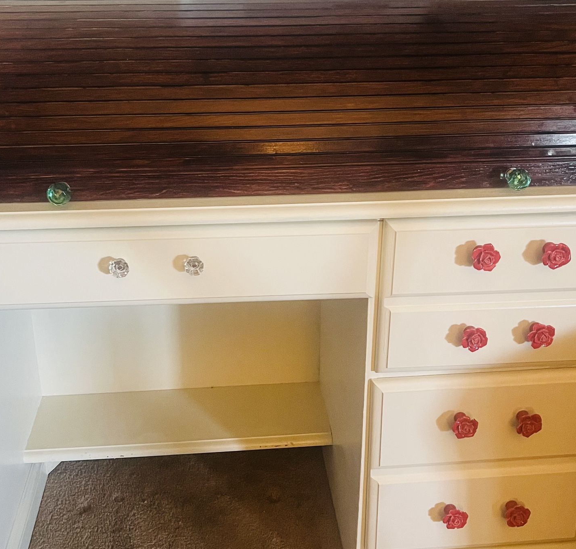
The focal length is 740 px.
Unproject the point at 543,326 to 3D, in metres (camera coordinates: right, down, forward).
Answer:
(0.43, 0.09, 1.25)

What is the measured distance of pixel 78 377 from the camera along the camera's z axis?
5.91 feet

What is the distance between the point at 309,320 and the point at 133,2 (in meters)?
0.86

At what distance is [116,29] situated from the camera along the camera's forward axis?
3.89 ft

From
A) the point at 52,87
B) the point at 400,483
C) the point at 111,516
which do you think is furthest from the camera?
the point at 111,516

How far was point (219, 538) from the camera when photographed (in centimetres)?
161

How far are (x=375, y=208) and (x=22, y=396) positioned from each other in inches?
37.0

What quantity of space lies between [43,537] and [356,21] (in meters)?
1.24

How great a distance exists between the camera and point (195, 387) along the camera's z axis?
6.06 feet

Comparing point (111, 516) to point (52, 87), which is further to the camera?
point (111, 516)

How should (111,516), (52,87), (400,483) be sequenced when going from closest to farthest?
(52,87) → (400,483) → (111,516)

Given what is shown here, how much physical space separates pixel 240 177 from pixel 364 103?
220 millimetres

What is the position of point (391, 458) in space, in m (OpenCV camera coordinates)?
(0.19, 0.33, 1.34)

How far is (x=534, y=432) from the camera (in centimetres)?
132

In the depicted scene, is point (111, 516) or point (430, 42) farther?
point (111, 516)

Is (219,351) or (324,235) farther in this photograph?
(219,351)

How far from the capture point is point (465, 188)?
1.17m

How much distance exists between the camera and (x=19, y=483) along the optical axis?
1.57 m

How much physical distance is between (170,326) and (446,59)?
92 centimetres

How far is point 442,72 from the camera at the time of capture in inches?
46.3

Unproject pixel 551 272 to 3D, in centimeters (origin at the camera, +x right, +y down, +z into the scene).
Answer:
(43, 0, 121)

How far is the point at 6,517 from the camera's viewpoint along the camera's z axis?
57.5 inches

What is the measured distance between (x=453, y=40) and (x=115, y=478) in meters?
1.26
